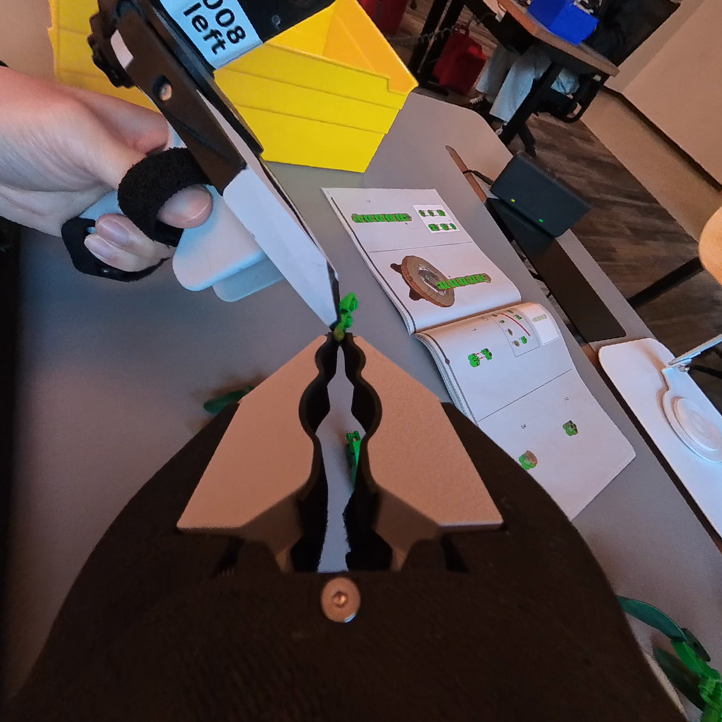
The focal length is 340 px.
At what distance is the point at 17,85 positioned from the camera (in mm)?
124

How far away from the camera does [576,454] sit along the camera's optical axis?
312 mm

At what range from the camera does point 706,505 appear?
1.123 ft

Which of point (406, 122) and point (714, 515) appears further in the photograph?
point (406, 122)

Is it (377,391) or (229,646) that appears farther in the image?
(377,391)

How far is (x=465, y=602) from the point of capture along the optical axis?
1.97 inches

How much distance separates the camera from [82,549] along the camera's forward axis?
15.2 cm

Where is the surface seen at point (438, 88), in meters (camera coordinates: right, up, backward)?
(0.631, 2.246, -2.830)

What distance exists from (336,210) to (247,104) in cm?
11.7

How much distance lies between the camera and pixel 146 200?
0.129 metres

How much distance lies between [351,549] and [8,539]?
0.166 metres

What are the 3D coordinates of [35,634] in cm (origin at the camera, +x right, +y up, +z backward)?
(-13.7, -11.5, -13.3)

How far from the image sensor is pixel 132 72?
0.119 m

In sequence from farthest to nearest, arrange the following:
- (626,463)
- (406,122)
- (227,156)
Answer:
1. (406,122)
2. (626,463)
3. (227,156)

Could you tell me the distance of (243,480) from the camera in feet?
0.234

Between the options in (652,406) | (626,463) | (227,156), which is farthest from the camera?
(652,406)

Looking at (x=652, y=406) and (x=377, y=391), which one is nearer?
(x=377, y=391)

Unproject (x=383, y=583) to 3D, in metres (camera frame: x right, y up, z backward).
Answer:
(0.003, -0.035, -0.052)

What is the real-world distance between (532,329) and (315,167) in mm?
294

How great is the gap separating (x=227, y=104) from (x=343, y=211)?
211 millimetres

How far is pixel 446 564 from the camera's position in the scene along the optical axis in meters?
0.060

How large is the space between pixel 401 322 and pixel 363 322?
0.129 feet

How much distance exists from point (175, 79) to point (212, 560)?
0.492 ft
